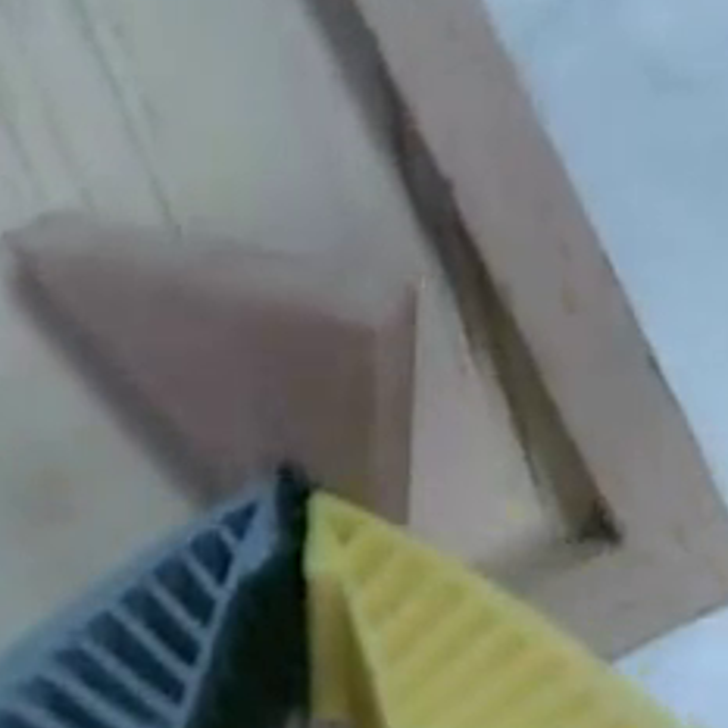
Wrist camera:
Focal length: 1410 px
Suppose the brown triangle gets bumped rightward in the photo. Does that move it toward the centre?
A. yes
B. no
A

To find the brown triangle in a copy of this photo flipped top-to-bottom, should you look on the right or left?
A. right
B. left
B

